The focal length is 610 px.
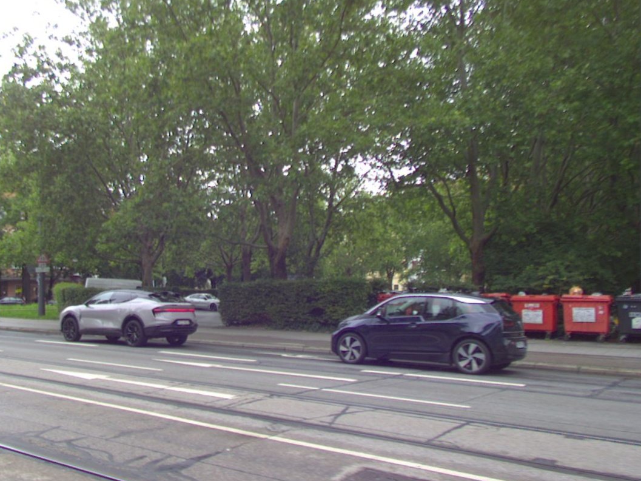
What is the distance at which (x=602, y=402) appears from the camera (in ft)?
29.5

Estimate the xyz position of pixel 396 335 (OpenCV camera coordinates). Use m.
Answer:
(1.55, 1.92, 13.02)

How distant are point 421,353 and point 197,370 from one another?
471 centimetres

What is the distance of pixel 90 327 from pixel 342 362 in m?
8.20

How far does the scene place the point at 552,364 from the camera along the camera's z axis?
13.8 meters

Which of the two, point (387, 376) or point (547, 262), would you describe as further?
point (547, 262)

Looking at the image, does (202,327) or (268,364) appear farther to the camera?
(202,327)

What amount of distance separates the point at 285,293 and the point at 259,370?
1101 centimetres

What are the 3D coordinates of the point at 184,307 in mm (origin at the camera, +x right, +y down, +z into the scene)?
(-3797, 1807, 16491)

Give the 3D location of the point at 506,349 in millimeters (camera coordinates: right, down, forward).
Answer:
(3391, 1994, 12025)

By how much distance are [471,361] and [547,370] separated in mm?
1768

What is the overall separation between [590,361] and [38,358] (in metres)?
12.1

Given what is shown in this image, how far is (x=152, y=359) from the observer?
42.8 feet

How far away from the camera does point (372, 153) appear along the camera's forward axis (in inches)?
687

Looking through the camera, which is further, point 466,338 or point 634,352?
point 634,352

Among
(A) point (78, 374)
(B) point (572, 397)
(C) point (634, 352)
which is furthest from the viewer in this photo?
(C) point (634, 352)

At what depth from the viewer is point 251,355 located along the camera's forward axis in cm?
1512

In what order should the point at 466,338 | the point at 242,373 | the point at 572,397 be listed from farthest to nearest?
the point at 466,338
the point at 242,373
the point at 572,397

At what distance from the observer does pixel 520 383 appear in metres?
10.7

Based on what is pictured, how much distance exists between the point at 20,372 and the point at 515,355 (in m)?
9.14

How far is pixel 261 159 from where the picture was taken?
21.6 meters

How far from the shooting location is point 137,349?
1600 cm

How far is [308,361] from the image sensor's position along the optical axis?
546 inches
